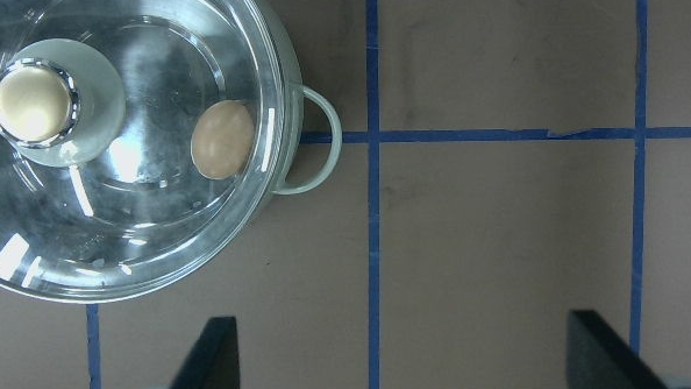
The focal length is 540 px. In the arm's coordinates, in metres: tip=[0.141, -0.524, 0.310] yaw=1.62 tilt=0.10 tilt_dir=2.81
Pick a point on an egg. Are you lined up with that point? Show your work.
Egg: pixel (223, 131)
Where the gripper would land: (359, 194)
Error right in the image ≈ -0.096 m
Error up in the image ≈ 0.057 m
Image right, in the arm's axes = (cos(yaw), sin(yaw)) = (cos(1.62), sin(1.62)) = (-0.049, 0.999)
Image up, in the arm's axes = (-sin(yaw), cos(yaw)) = (-0.999, -0.049)
Move = error right × image right + error up × image up = -0.096 × (-0.049, 0.999) + 0.057 × (-0.999, -0.049) = (-0.052, -0.099) m
Goal = tip + move = (0.141, -0.524) + (-0.052, -0.099) = (0.089, -0.623) m
Distance to move = √((-0.052)² + (-0.099)²) = 0.112 m
Lined up (within 0.02 m)? 0.112 ≥ 0.02, so no
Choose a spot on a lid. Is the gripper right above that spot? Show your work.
Lid: pixel (120, 29)
Where the gripper would land: (359, 194)
Error right in the image ≈ -0.166 m
Error up in the image ≈ 0.128 m
Image right, in the arm's axes = (cos(yaw), sin(yaw)) = (cos(1.62), sin(1.62)) = (-0.049, 0.999)
Image up, in the arm's axes = (-sin(yaw), cos(yaw)) = (-0.999, -0.049)
Move = error right × image right + error up × image up = -0.166 × (-0.049, 0.999) + 0.128 × (-0.999, -0.049) = (-0.120, -0.172) m
Goal = tip + move = (0.141, -0.524) + (-0.120, -0.172) = (0.021, -0.696) m
Distance to move = √((-0.120)² + (-0.172)²) = 0.210 m
Lined up (within 0.02 m)? 0.210 ≥ 0.02, so no
